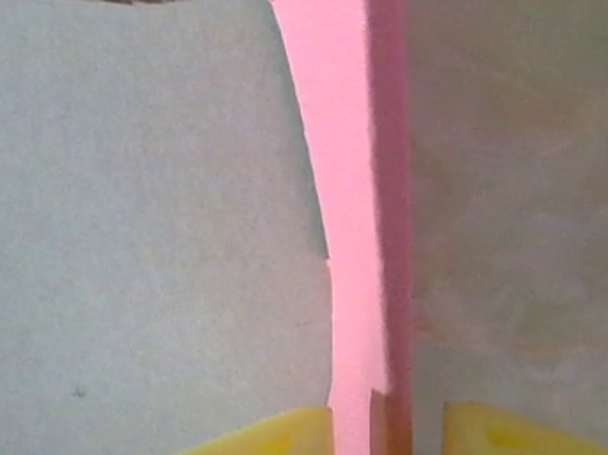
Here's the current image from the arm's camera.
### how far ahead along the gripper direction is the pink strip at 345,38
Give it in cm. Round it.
2 cm.

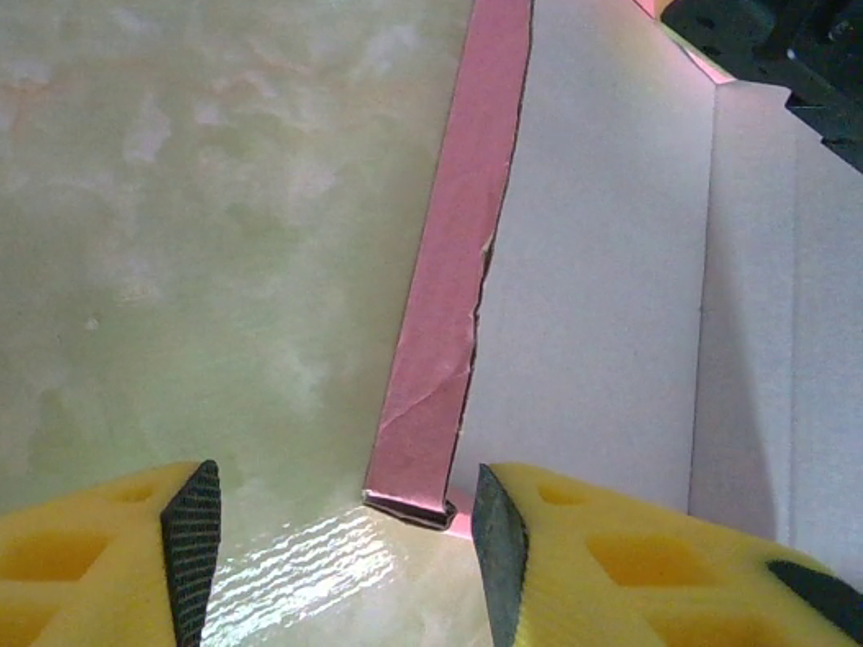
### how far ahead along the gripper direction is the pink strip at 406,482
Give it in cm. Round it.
3 cm.

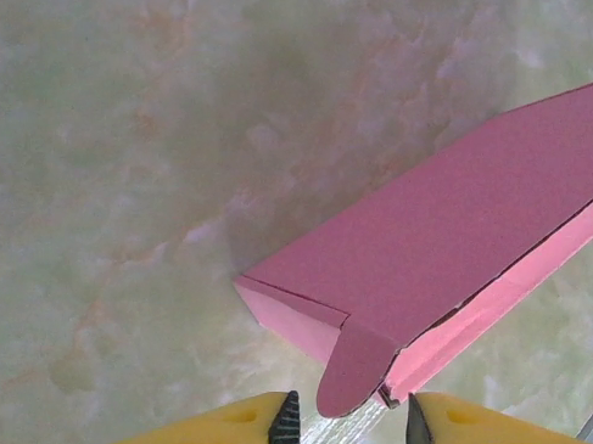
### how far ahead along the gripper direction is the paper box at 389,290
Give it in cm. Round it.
5 cm.

